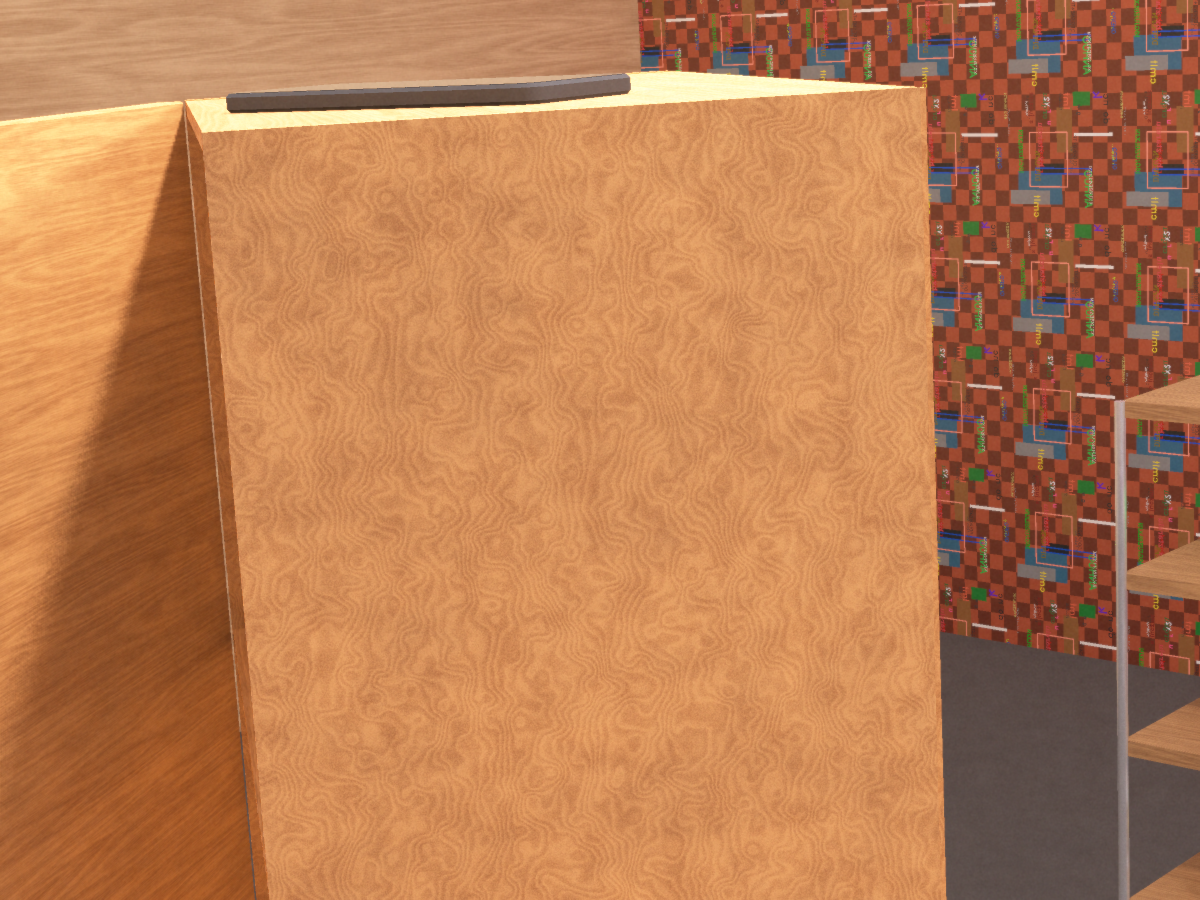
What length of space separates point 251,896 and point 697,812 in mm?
458

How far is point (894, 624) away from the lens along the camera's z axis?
0.823 metres

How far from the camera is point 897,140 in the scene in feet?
2.591

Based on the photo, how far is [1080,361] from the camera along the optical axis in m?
4.191

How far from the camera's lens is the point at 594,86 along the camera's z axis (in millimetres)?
865

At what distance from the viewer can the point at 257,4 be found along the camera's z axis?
4.003 meters

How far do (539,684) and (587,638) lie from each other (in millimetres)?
24

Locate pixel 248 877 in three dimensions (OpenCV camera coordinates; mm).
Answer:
(-191, 233, 1200)

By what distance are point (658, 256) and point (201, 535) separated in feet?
1.456

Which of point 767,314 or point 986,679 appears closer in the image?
point 767,314

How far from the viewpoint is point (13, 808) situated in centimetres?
95.8

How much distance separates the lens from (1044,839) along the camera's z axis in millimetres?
3390

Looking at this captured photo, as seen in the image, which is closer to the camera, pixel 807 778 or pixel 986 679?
pixel 807 778

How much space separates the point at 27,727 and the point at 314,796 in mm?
233

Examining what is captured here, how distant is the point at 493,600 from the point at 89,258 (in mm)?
341

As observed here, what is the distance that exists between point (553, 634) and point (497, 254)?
0.139 m

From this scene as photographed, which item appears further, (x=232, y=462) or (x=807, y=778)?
(x=807, y=778)

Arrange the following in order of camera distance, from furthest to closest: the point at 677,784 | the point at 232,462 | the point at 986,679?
the point at 986,679
the point at 677,784
the point at 232,462

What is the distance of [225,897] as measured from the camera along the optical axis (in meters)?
1.171

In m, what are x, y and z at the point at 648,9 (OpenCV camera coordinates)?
(0.104, -0.948, 4.748)

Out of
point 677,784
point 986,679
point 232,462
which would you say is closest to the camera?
point 232,462

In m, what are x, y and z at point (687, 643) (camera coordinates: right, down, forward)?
(0.032, 0.071, 0.808)

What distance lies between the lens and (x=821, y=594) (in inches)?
32.10
